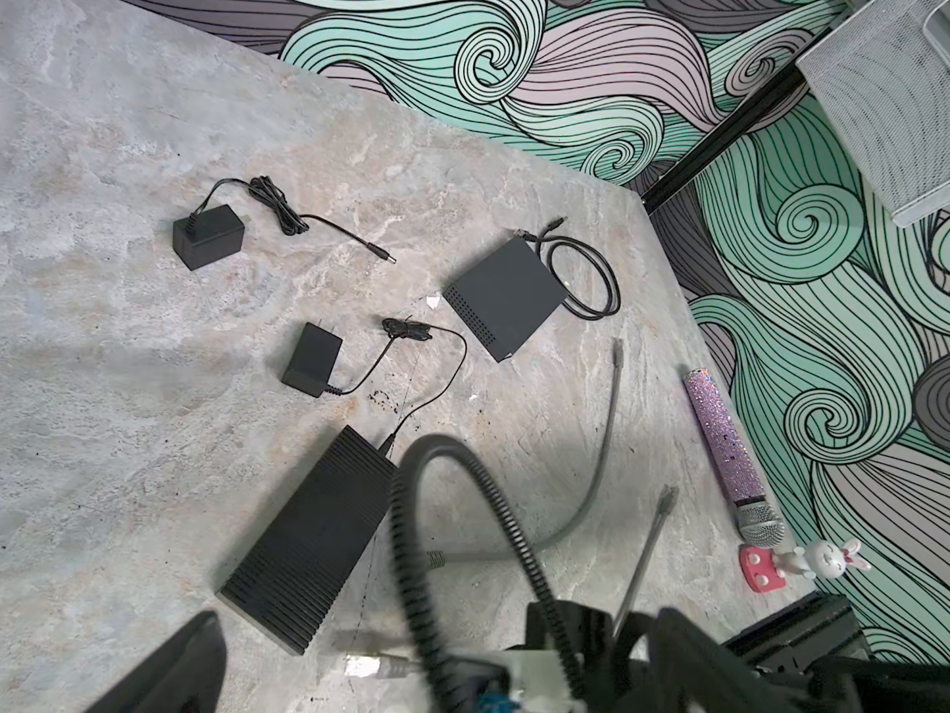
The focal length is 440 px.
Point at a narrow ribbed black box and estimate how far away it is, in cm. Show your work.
Position in the image: (316, 536)
Edge pixels: (280, 509), (354, 566)
Span in the image = sqrt((354 - 280)**2 + (566 - 509)**2) = 93 px
Actual span ~ 6.5 cm
Depth = focal length * actual span / span in the image = 440 * 6.5 / 93 = 30.8 cm
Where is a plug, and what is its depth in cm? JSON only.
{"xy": [361, 666], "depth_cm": 32.2}
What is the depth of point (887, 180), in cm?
57.2
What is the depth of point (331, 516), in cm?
32.9
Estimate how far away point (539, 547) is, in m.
0.434
